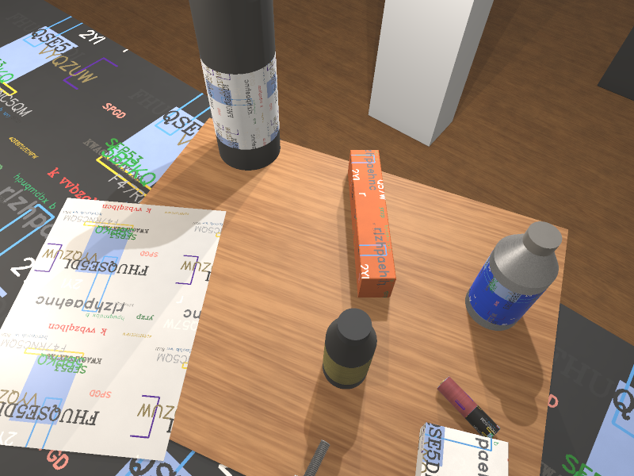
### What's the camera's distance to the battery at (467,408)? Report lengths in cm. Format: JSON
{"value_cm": 45.2}

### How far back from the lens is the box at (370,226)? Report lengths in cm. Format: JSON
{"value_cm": 54.1}

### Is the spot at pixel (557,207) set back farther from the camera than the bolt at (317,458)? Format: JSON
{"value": true}

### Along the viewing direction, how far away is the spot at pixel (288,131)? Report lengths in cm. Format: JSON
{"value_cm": 177.6}

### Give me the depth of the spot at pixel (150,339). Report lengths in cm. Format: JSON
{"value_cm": 50.1}

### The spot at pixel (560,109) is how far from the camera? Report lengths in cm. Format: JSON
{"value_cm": 189.5}

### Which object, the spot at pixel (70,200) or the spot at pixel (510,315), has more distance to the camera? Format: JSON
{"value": "spot at pixel (70,200)"}

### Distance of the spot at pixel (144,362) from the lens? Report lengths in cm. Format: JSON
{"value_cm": 48.7}

